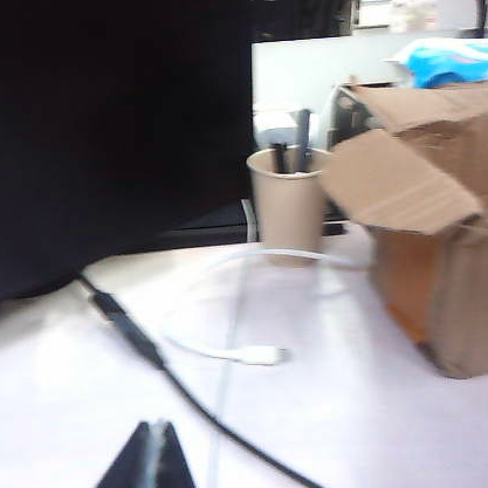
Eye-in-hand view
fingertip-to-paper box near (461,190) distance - 239 mm
